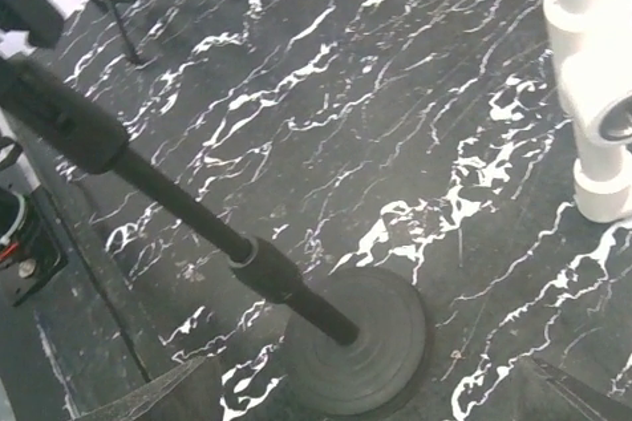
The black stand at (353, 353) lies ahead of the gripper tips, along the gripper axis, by 13cm.
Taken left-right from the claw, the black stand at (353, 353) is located 1cm to the left.
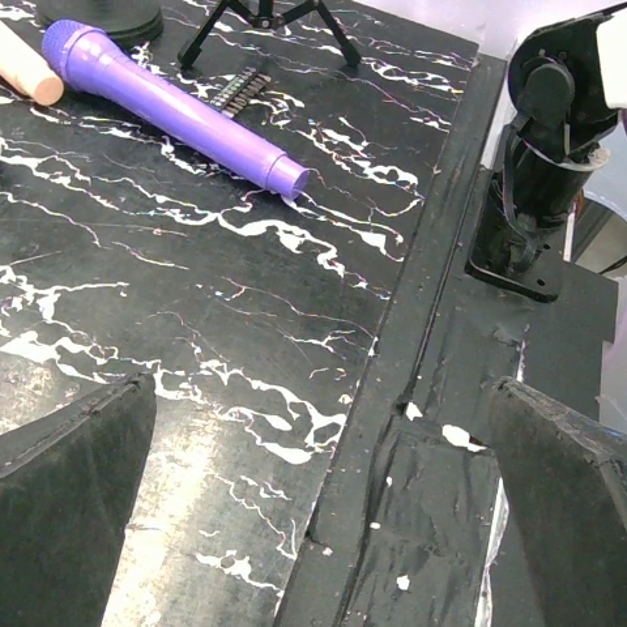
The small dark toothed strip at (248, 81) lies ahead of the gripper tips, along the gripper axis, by 39cm.
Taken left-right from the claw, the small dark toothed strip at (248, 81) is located 7cm to the left.
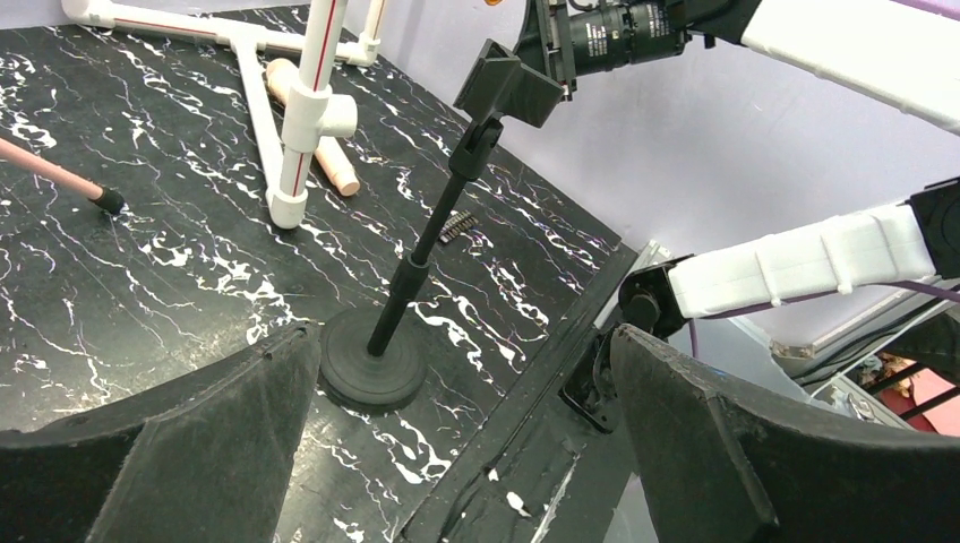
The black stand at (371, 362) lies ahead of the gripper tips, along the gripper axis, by 14cm.
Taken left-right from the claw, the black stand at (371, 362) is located 9cm to the left.
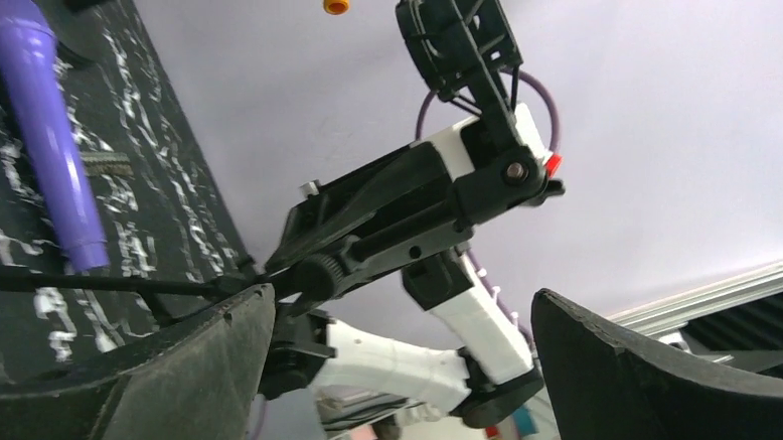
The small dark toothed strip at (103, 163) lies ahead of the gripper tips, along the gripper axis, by 26cm.
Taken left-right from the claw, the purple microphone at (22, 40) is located 31cm to the left.
